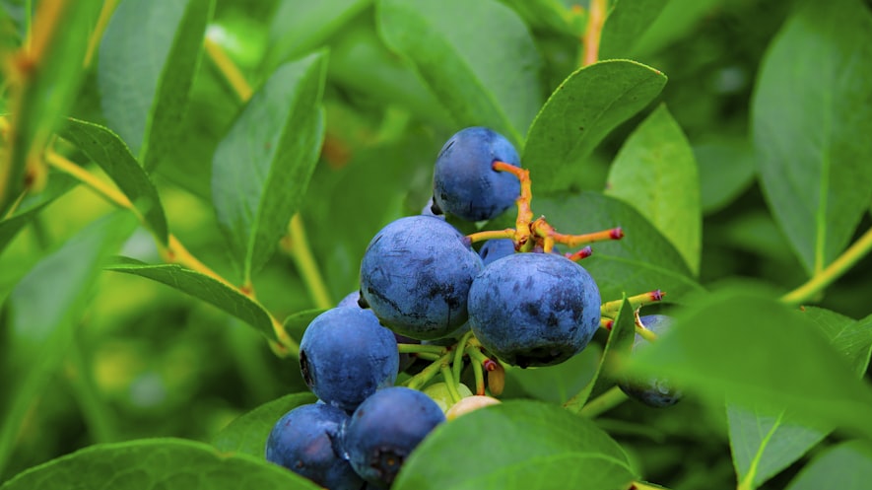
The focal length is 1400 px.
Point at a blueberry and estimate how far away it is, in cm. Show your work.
Position in the image: (534, 309)
Edges: (469, 308), (599, 309)
Size in pixels = √((599 - 469)² + (309 - 308)²) = 130 px
Actual size ≈ 1.7 cm
Distance from the camera = focal length · actual size / size in pixels = 1400 · 1.7 / 130 = 18.3 cm
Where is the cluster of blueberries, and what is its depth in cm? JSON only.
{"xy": [426, 311], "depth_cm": 18.9}
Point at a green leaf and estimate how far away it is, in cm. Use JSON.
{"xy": [503, 469], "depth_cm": 16.3}
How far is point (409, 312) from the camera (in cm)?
18.9
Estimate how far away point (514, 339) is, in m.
0.18
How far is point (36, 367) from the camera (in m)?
0.15
